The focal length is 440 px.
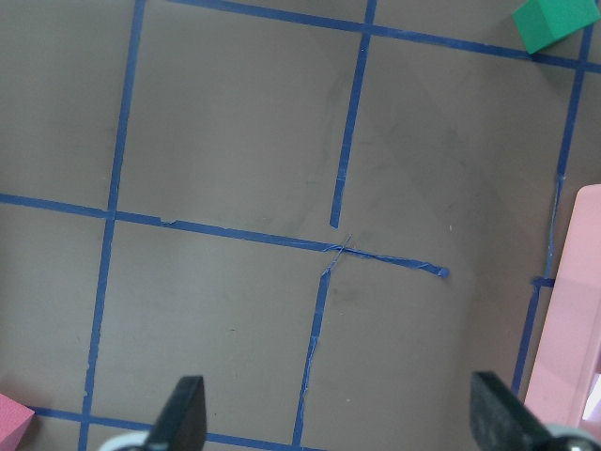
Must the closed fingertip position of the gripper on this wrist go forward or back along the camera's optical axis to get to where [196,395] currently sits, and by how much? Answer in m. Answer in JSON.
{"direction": "back", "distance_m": 0.026}

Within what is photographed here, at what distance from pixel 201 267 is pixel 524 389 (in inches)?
15.38

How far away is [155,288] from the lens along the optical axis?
484 mm

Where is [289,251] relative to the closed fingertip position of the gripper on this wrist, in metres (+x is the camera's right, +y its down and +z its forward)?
(-0.026, -0.031, 0.321)

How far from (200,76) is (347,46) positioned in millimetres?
160

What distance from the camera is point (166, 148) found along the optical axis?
1.547 feet

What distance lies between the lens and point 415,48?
1.521ft

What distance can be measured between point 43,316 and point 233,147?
0.934 ft

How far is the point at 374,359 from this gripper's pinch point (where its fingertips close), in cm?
35.0

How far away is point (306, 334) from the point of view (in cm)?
48.9

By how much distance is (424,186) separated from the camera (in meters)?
0.476

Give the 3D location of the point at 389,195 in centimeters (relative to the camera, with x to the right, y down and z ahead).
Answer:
(9.5, -3.4, 47.7)

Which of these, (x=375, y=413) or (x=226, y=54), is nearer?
(x=226, y=54)

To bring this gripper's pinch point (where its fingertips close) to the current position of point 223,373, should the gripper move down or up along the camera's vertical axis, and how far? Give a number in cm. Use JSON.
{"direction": "down", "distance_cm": 10.7}

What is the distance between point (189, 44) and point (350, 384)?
413 millimetres

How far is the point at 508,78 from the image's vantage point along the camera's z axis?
466mm

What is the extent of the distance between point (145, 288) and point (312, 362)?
204mm

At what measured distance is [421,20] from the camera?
46.1 cm

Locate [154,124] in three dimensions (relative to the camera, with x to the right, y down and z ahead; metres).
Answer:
(-0.159, -0.111, 0.470)

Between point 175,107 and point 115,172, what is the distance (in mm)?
95

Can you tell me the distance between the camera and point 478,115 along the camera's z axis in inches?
18.48

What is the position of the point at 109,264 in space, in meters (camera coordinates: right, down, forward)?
(-0.213, 0.041, 0.482)

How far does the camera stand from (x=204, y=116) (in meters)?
0.469
